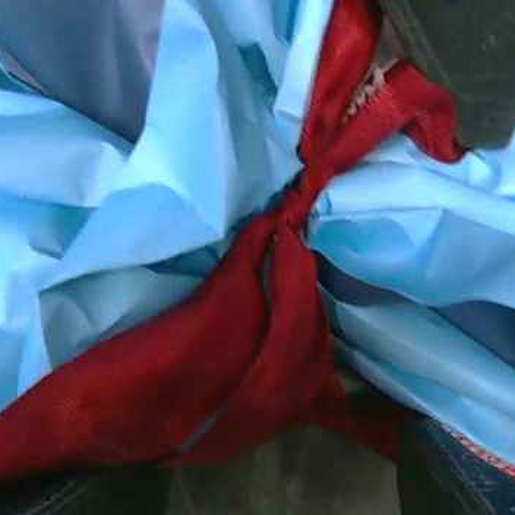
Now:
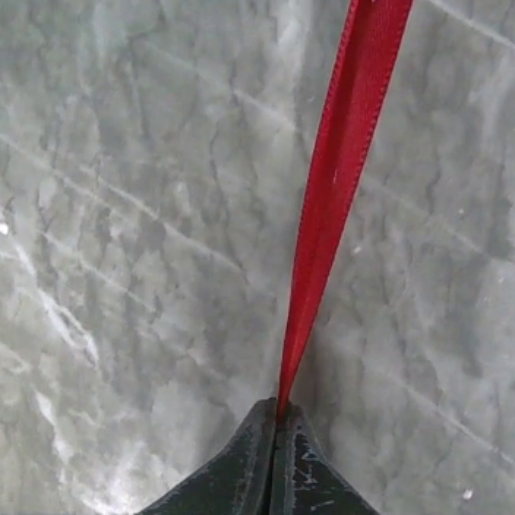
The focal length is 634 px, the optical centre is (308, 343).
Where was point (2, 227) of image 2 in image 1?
out of view
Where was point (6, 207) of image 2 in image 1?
out of view
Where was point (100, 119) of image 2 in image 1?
out of view
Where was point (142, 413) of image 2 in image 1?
out of view
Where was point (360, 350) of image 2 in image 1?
out of view
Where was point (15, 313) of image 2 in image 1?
out of view
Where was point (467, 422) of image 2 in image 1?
out of view
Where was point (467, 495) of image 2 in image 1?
out of view
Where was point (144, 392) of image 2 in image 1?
out of view
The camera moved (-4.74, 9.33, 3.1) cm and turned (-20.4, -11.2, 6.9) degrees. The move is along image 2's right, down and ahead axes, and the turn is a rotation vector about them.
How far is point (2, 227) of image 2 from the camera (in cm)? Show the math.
Same point in image 1: out of view, so can't triangulate
Estimated depth ≈ 15.5 cm
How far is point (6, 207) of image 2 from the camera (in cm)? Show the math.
Same point in image 1: out of view, so can't triangulate
Estimated depth ≈ 15.4 cm
